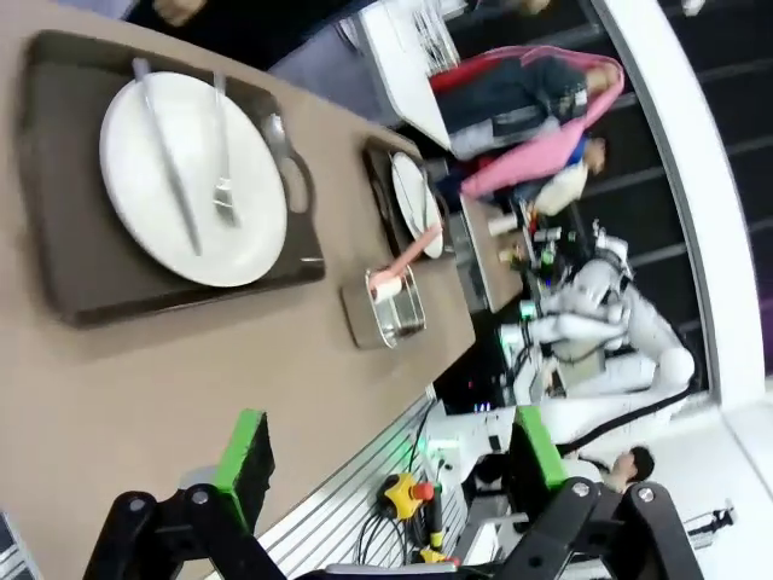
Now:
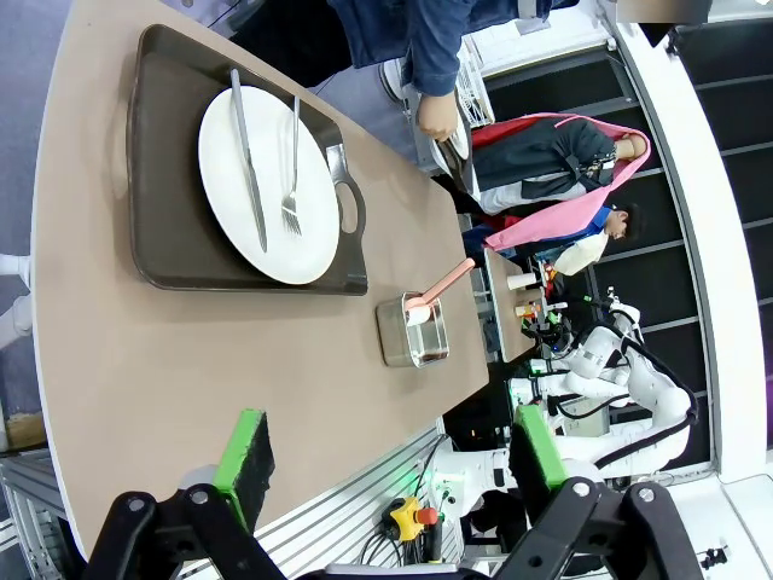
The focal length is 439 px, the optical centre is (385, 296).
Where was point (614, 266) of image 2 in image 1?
[596, 200]
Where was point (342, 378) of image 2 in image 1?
[307, 375]
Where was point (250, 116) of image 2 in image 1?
[163, 106]
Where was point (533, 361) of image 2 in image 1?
[522, 305]
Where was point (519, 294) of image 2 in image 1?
[502, 238]
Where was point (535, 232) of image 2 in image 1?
[512, 173]
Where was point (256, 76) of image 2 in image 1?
[165, 59]
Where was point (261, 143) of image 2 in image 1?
[181, 132]
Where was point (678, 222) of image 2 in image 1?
[657, 151]
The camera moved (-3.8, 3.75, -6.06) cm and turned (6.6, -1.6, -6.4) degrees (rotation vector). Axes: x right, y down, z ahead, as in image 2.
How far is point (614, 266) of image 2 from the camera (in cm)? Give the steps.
Match in image 1: (596, 200)
Lens distortion: too large to triangulate
Depth by eye: about 441.5 cm
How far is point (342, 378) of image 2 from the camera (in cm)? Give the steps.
Match in image 1: (307, 375)
Lens distortion: small
Corrected for the turn = (307, 375) rotated by (-6.6, 1.6, 6.4) degrees = (306, 419)
Shift in y = 419 - 378 = 41 px
Pixels from centre = 419 - 296 = 123 px
Depth = (focal length * move down - pixels from centre * move ahead) / shift = (439 * 3.75 - 123 * (-6.06)) / 41 = (1646.25 - (-745.38)) / 41 = 2391.63 / 41 = 58.3 cm
